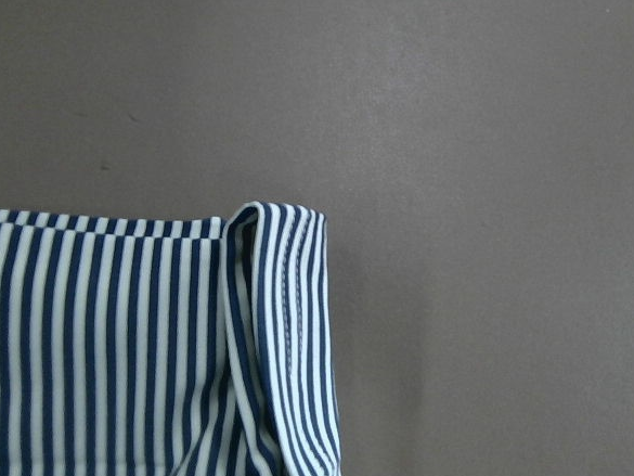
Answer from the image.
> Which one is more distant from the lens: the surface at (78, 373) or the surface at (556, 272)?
The surface at (556, 272)
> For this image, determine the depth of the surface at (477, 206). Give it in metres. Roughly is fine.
Roughly 0.21 m
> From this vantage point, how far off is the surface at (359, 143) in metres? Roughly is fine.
Roughly 0.21 m
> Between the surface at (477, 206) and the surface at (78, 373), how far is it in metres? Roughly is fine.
Roughly 0.16 m
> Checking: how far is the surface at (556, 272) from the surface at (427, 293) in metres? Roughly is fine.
Roughly 0.06 m
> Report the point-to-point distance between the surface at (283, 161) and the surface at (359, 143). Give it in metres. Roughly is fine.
Roughly 0.03 m
